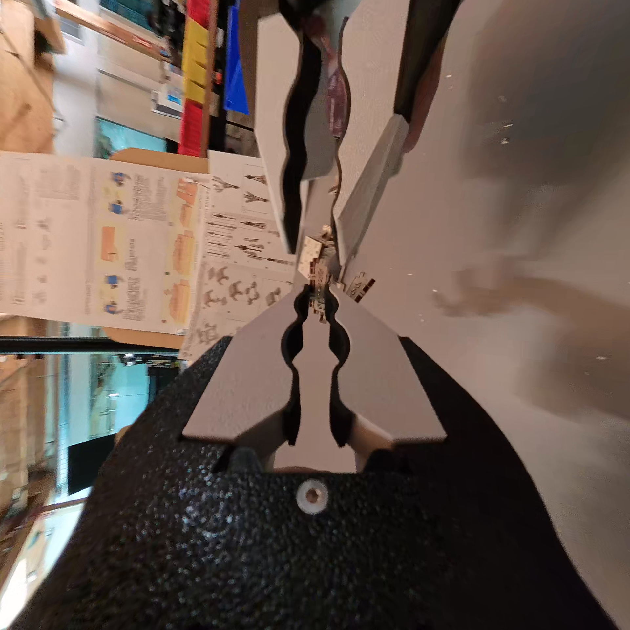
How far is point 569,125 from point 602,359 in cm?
12.8

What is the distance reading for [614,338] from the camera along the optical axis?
12.8 cm

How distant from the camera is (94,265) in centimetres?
46.4

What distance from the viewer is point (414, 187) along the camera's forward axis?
0.783ft

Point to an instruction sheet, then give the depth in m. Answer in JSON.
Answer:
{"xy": [136, 238], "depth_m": 0.461}

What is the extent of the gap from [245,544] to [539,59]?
270mm

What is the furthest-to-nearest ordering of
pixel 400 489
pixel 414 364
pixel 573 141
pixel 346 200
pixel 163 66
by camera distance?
pixel 163 66 → pixel 573 141 → pixel 346 200 → pixel 414 364 → pixel 400 489

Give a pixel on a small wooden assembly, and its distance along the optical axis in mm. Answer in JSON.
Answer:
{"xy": [311, 250], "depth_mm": 330}

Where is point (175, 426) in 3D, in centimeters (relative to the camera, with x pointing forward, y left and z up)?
(6.6, 3.5, -2.8)

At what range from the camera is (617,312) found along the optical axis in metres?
0.13

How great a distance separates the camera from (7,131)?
4388mm

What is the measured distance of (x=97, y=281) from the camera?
1.531ft

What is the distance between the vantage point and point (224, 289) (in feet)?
1.47

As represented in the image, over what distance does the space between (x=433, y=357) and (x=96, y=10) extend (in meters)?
8.42

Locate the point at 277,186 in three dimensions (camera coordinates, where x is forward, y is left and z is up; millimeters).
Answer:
(134, 19, 65)

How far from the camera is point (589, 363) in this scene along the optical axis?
5.32 inches

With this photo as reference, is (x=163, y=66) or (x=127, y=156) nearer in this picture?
(x=127, y=156)

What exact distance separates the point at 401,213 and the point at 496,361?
152 millimetres

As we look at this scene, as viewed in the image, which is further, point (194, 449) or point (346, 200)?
point (346, 200)

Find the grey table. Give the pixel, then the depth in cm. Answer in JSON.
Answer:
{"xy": [494, 211], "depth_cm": 17.9}
